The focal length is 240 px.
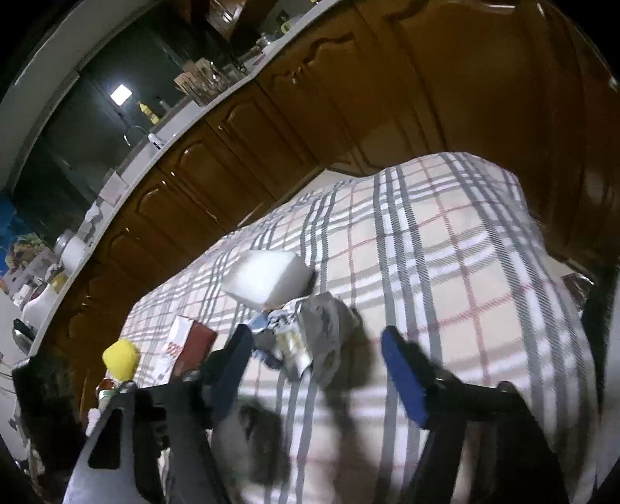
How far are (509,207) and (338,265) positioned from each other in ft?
0.470

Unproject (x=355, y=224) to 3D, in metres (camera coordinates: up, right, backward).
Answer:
(0.037, 0.034, -0.202)

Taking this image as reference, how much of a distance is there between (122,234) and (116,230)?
2.08 inches

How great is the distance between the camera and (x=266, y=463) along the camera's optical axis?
0.116 meters

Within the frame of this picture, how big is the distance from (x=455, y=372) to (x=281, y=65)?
112.2cm

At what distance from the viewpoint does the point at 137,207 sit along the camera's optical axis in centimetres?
104.0

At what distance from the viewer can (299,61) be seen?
2.102 feet

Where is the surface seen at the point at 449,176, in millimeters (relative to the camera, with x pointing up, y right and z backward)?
(78, 116, -173)

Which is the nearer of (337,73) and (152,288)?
(337,73)

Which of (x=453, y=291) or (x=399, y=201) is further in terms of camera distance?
(x=399, y=201)

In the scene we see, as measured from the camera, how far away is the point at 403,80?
443 millimetres

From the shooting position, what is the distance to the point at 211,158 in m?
1.124

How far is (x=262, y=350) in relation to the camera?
13.6cm

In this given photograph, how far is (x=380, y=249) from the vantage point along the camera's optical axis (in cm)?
17.2

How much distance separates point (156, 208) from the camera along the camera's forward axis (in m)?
1.101

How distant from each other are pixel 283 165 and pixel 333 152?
0.345m

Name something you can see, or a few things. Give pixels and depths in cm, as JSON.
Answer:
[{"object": "crumpled wrapper", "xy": [306, 330], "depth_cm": 11.4}, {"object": "cloth", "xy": [446, 252], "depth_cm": 13.6}, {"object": "carton", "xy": [186, 345], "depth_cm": 21.0}, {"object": "white block", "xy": [267, 279], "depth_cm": 18.4}]

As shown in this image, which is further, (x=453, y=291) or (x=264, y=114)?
(x=264, y=114)
